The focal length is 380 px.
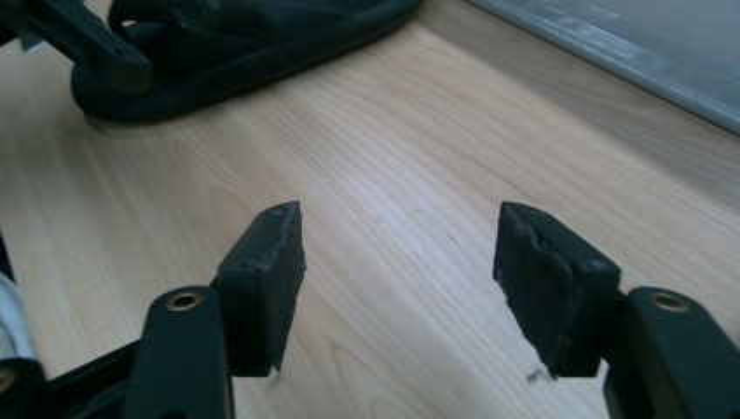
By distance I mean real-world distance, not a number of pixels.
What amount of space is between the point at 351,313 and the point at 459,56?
0.619ft

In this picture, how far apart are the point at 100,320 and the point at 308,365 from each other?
124 millimetres

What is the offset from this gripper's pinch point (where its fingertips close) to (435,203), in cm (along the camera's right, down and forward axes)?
(2.8, -1.0, 9.8)

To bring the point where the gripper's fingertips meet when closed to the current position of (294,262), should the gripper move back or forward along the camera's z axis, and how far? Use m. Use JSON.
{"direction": "back", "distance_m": 0.022}

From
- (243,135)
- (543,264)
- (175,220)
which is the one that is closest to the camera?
(543,264)

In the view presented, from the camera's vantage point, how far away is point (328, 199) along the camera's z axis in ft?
0.73

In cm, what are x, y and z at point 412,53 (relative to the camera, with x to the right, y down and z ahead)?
(3.1, -11.2, 27.2)

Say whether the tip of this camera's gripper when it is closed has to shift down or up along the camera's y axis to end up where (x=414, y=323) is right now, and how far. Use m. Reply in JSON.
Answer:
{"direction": "down", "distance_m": 0.048}

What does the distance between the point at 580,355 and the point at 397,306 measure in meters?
0.12

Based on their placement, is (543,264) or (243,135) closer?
(543,264)

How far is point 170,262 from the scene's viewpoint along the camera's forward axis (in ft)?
0.72

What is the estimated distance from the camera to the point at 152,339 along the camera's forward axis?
6.0cm

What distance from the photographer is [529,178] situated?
208 mm

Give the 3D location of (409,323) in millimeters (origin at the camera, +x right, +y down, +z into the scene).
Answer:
(19, 55, 181)

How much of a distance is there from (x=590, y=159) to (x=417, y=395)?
15.4 cm

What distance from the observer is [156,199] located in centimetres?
24.4

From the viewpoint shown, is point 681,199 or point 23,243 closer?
point 681,199

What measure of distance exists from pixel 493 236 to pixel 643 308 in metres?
0.14

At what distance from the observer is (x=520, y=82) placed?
0.24 metres

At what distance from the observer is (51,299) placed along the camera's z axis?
221 mm

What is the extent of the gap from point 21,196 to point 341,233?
0.24 m

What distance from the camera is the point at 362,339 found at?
18.1 cm

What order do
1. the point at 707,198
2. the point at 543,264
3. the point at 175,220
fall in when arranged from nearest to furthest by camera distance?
the point at 543,264
the point at 707,198
the point at 175,220

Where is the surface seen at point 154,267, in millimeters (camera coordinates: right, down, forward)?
(-125, 34, 219)

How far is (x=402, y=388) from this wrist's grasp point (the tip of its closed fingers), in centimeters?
9.2

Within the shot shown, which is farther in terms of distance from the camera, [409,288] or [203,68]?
[203,68]

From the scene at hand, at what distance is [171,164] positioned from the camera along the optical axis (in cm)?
25.7
